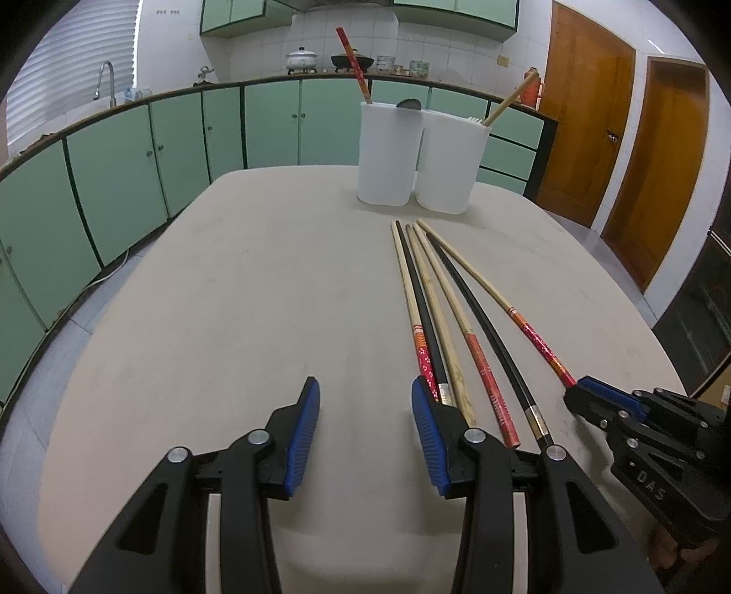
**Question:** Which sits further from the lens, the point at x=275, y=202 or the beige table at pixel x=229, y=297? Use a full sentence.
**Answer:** Checking the beige table at pixel x=229, y=297 against the point at x=275, y=202, the farther from the camera turns out to be the point at x=275, y=202.

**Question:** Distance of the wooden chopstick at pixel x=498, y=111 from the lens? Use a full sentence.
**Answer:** Along the camera's viewing axis, the wooden chopstick at pixel x=498, y=111 is 22.4cm out.

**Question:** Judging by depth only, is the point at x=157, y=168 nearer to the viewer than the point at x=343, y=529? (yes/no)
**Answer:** No

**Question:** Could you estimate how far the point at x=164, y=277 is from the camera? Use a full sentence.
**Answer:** The camera sees the point at x=164, y=277 at a depth of 20.0cm.

